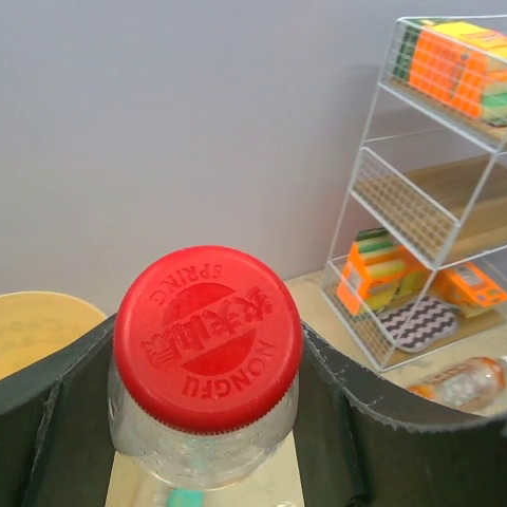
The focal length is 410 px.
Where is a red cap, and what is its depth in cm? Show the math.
Pixel: (208, 335)
Endpoints: (114, 339), (301, 339)
Size in pixels = 301 - 114 = 187 px
Physical size ≈ 4.4 cm
Depth = focal length × physical size / size in pixels = 410 × 4.4 / 187 = 9.6 cm
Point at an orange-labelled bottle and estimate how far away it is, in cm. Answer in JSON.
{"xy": [469, 385], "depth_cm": 61.1}
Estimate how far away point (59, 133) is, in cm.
47.2
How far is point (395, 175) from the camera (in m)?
0.579
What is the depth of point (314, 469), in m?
0.098
